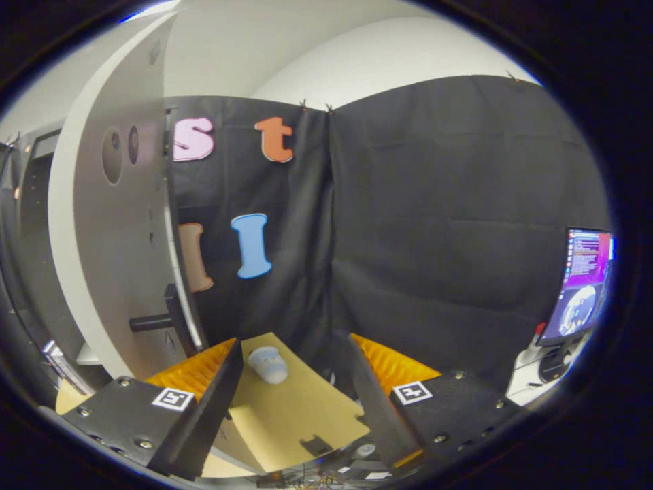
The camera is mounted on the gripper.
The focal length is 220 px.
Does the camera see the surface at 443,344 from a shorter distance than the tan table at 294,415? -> No.
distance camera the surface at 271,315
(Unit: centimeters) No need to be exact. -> 96
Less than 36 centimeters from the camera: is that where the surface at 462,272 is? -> No.
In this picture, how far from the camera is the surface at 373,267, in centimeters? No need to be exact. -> 92
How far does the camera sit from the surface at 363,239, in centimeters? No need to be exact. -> 94
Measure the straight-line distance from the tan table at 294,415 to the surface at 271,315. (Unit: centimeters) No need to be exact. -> 57
